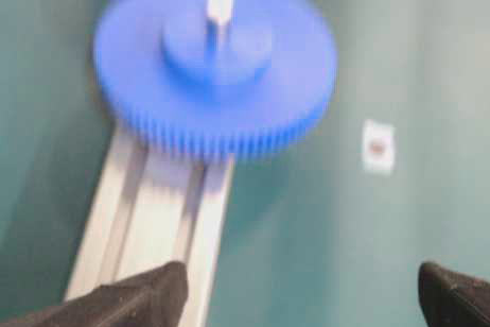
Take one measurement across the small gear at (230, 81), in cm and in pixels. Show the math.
Physical span ≈ 12.0 cm
Endpoints: (100, 81), (334, 81)
Span in pixels = 334 - 100 = 234 px
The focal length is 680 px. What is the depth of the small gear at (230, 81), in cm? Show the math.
Depth = focal length · physical span / span in pixels = 680 · 12.0 / 234 = 34.9 cm
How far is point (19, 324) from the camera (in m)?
0.111
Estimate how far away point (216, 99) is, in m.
0.341
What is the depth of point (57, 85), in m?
0.400
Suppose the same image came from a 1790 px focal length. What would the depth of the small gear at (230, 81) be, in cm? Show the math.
Depth = focal length · physical span / span in pixels = 1790 · 12.0 / 234 = 91.8 cm
